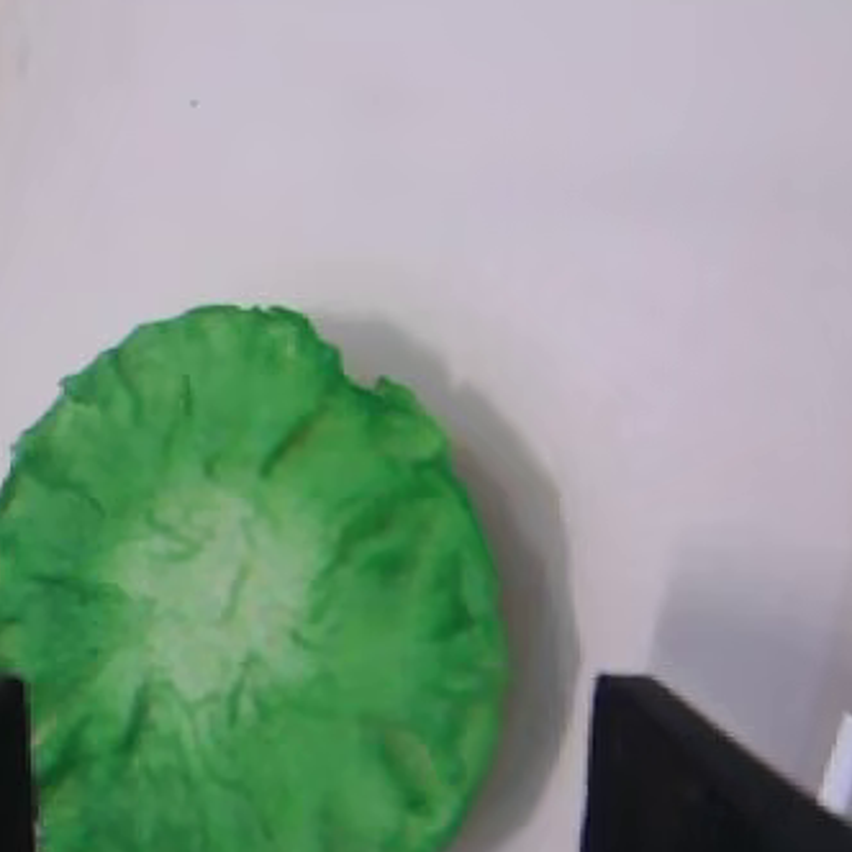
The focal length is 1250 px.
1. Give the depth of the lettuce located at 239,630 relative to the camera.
Estimated at 0.225 metres.
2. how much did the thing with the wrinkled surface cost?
can't tell from the photo
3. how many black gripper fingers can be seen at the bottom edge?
there are two of them, one on each side.
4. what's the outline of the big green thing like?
it's roughly round with a wavy, uneven edge.
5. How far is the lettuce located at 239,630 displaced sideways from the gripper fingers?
It's 0.012 metres to the left.
